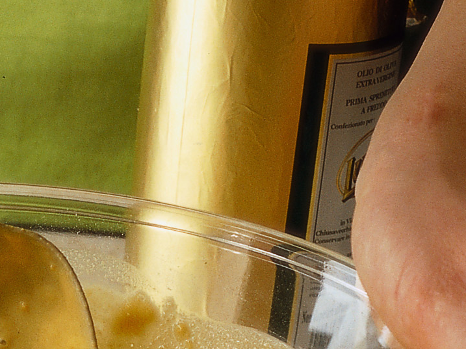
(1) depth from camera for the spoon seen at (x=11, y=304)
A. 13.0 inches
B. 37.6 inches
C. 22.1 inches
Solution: C. 22.1 inches
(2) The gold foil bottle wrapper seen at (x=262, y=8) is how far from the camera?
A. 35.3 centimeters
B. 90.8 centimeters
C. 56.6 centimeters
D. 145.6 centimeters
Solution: C. 56.6 centimeters
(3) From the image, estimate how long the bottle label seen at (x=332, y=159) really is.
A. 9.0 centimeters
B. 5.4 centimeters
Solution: A. 9.0 centimeters
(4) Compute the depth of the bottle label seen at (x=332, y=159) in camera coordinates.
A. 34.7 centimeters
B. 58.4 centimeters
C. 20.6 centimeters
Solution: B. 58.4 centimeters
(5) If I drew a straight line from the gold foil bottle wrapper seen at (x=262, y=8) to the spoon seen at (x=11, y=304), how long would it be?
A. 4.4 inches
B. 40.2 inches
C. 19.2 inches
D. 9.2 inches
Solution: A. 4.4 inches
